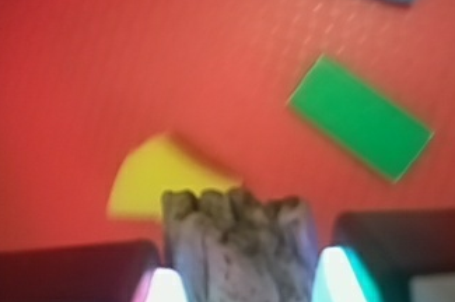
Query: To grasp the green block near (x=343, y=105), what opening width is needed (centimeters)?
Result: 2.9 centimeters
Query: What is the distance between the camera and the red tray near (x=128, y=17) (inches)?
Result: 9.8 inches
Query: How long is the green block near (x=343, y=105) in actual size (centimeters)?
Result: 6.3 centimeters
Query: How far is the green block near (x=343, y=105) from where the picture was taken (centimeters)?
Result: 21.6 centimeters
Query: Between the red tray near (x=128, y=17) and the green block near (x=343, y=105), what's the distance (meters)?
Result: 0.124 meters
